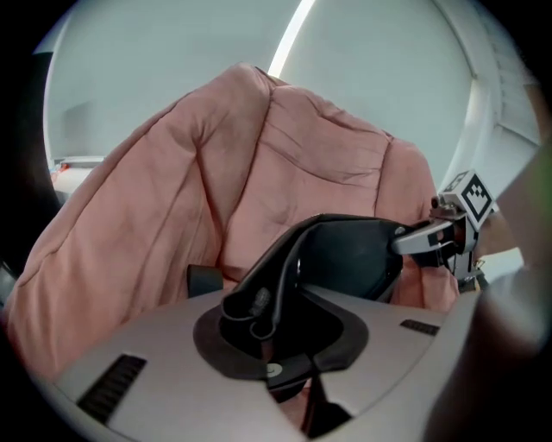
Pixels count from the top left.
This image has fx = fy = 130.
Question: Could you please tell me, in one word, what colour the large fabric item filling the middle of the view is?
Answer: Pink

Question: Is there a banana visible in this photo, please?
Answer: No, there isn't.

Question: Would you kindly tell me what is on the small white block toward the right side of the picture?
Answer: It is a square black-and-white marker pattern.

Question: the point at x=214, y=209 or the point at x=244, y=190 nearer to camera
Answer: the point at x=214, y=209

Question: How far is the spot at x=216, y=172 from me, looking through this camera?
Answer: 0.201 metres

